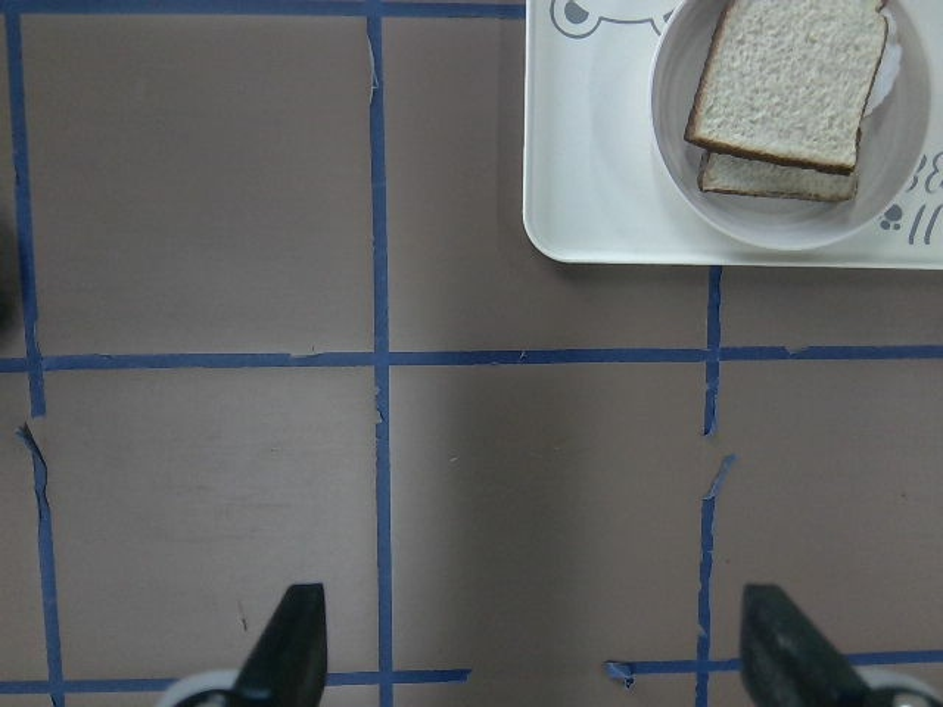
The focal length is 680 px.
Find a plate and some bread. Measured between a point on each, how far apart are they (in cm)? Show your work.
Plate: at (781, 224), depth ≈ 48.9 cm
Bread: at (790, 67), depth ≈ 44.3 cm
Gap in the image plane ≈ 9.5 cm
Depth gap = 48.9 - 44.3 = 4.6 cm
Total distance = √(gap in the image plane² + depth gap²) = √(9.5² + 4.6²) = 10.6 cm
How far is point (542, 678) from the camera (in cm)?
51.6
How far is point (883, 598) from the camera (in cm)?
52.2
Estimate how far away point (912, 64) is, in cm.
46.7
